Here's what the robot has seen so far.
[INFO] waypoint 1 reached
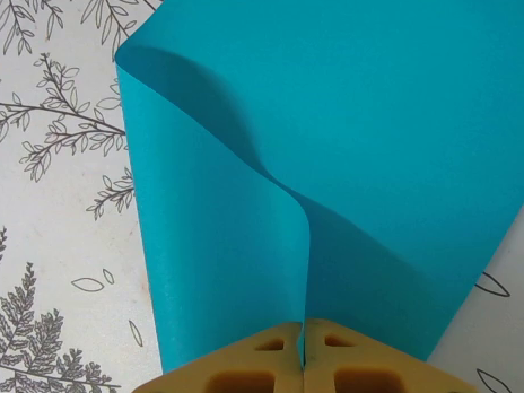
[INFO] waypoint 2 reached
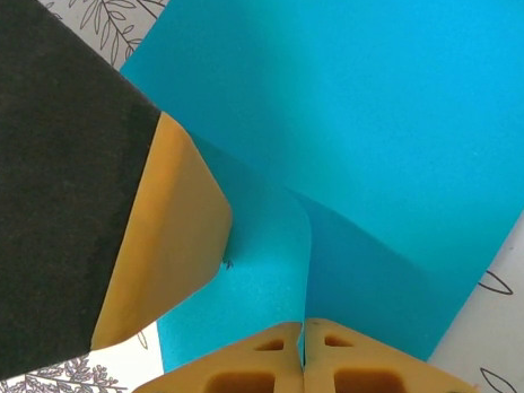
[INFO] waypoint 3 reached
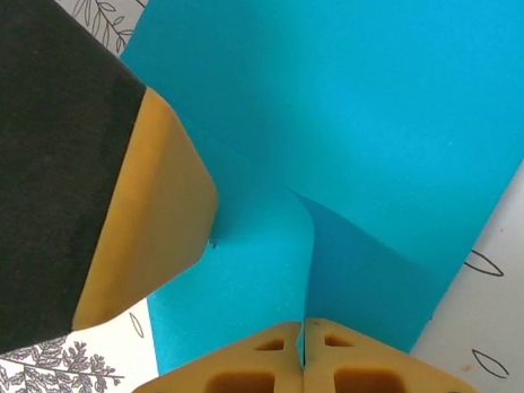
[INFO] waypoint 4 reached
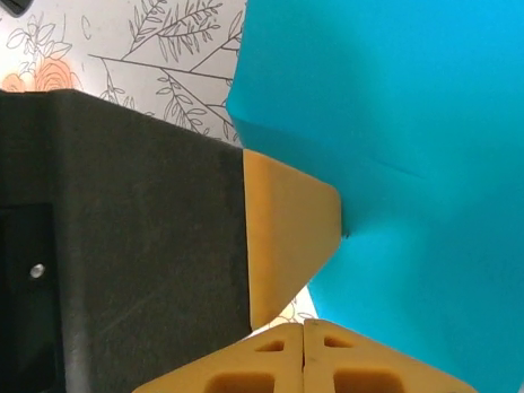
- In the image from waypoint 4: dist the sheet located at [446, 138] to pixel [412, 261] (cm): 3.1
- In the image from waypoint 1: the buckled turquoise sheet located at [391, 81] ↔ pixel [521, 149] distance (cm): 2.9
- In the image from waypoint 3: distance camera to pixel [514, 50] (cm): 8.3
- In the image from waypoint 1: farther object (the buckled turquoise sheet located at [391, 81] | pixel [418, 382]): buckled turquoise sheet located at [391, 81]
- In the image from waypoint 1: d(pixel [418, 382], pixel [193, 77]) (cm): 8.2
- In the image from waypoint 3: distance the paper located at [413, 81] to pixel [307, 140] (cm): 2.6
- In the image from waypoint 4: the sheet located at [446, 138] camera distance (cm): 9.9
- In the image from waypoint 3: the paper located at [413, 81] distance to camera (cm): 9.0
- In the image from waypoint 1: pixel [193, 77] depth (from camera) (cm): 10.9
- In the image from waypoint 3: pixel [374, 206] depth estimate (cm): 9.2
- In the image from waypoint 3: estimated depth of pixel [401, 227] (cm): 8.9
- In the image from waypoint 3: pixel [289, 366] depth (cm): 7.3
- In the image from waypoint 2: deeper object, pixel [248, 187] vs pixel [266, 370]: pixel [248, 187]
